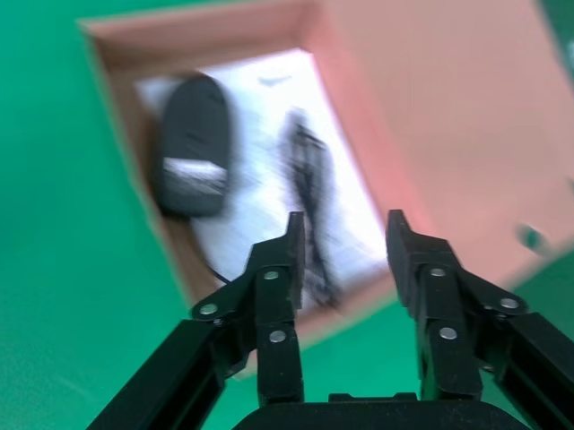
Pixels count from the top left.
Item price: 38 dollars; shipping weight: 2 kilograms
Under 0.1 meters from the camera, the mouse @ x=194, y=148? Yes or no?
No
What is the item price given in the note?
The item price is 38 dollars.
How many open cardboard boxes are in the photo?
One
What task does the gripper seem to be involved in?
Packing or unpacking a box
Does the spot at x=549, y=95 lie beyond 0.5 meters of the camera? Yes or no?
No
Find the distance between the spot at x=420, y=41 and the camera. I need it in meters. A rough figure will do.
0.33 meters
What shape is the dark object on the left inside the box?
It is a rounded, elongated oval.
